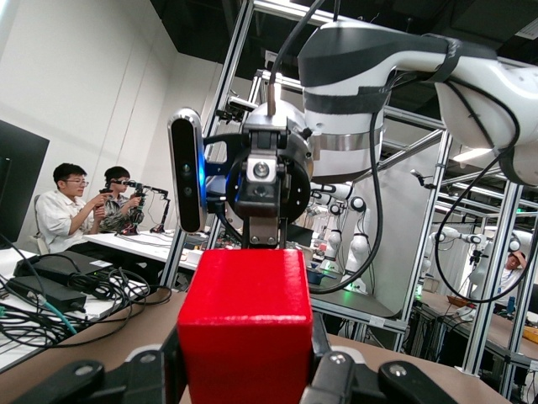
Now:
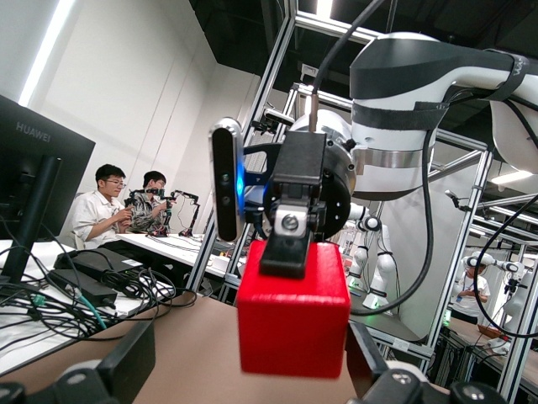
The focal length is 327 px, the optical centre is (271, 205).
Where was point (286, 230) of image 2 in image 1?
moved
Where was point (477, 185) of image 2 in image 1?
[440, 163]
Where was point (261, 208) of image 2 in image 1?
[223, 197]
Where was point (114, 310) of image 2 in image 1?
[84, 313]
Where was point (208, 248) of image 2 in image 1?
[180, 243]
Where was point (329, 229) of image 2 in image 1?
[292, 214]
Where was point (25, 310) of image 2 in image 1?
out of view
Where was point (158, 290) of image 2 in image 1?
[131, 290]
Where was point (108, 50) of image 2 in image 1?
[58, 40]
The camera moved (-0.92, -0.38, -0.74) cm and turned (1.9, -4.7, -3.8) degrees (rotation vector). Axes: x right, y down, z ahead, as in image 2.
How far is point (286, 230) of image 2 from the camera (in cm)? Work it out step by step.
In image 1: it moved, so can't triangulate
Estimated depth ≈ 18.0 cm
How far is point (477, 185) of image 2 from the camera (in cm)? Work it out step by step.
In image 1: (440, 163)
Lens distortion: small
With the camera's turn undone = (440, 163) rotated by (-1.9, 4.7, 3.8) degrees = (477, 185)
Disparity in x = 477 - 477 = 0 px, too small to triangulate
Estimated depth ≈ 208.4 cm
